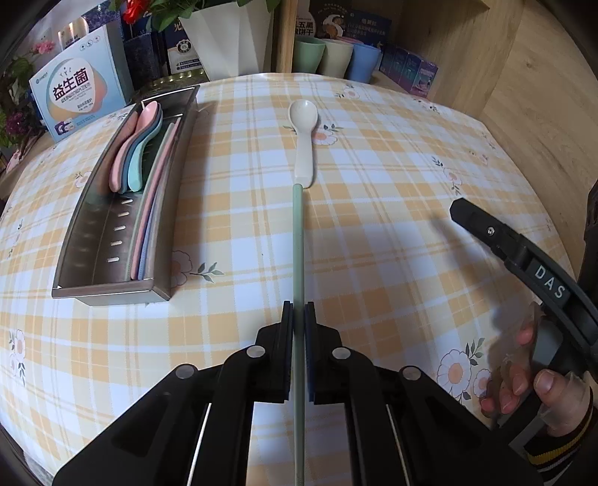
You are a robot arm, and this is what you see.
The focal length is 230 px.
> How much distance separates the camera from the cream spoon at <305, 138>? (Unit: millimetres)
Estimated at 215 millimetres.
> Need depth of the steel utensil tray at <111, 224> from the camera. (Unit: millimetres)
Estimated at 163 millimetres.
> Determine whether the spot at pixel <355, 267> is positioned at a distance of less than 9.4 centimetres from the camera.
no
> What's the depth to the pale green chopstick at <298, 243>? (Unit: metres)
I'd estimate 0.158 metres.
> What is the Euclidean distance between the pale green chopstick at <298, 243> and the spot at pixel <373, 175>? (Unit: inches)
Somewhere around 4.7 inches.
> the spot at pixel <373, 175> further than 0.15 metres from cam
yes
